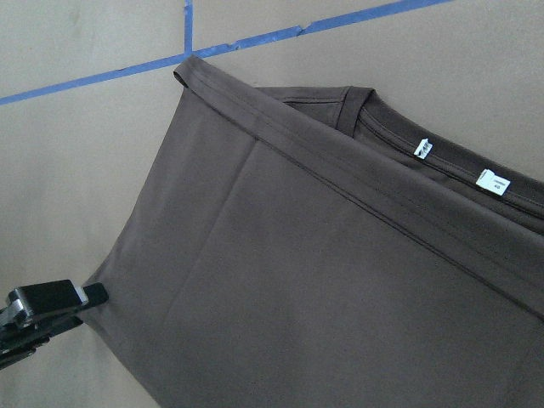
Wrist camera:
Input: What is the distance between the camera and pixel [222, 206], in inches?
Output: 14.8 in
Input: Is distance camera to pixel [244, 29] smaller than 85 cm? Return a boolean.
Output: true
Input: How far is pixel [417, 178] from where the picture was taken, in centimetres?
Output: 30.5 cm
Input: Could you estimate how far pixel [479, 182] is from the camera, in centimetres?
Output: 28.7 cm
